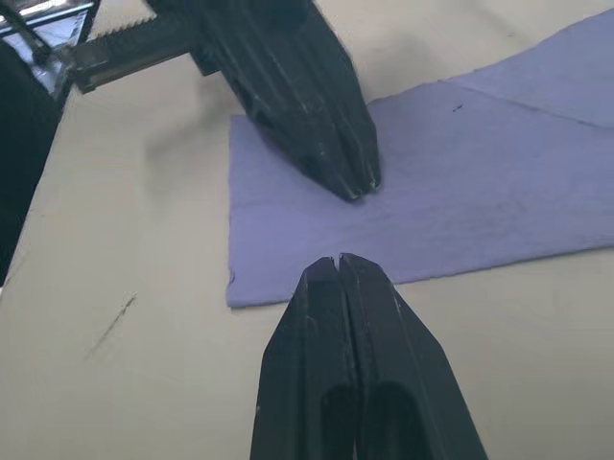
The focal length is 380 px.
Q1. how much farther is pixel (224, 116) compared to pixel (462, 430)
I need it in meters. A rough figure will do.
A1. Around 0.10 meters.

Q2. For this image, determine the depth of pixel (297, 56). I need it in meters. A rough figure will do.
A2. Around 0.11 meters.

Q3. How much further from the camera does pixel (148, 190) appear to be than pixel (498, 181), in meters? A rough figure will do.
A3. Around 0.03 meters.

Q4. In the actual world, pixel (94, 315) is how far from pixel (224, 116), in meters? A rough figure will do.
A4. Around 0.09 meters.

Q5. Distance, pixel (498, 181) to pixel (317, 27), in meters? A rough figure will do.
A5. Around 0.07 meters.

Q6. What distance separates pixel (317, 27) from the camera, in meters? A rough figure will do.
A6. Around 0.11 meters.

